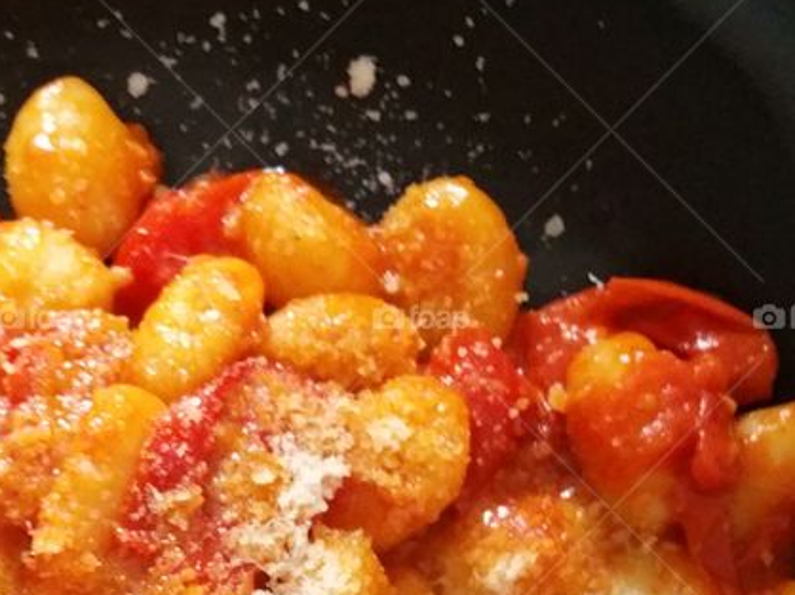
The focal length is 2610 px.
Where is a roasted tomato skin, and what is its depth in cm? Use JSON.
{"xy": [662, 324], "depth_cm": 35.8}
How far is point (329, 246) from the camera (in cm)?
34.5
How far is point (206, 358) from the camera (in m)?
0.33
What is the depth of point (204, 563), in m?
0.33
